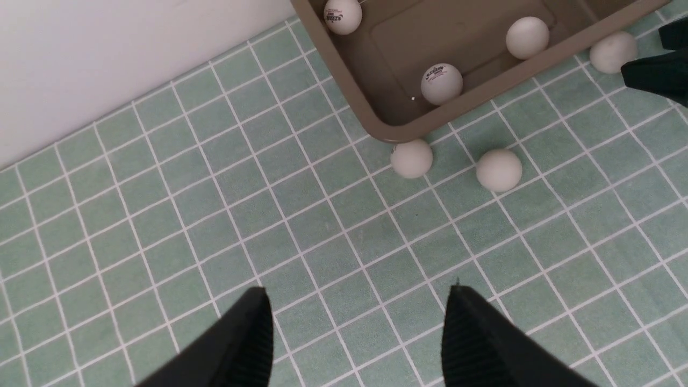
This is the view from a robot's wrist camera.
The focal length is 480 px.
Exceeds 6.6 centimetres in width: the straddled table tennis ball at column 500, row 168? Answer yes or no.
no

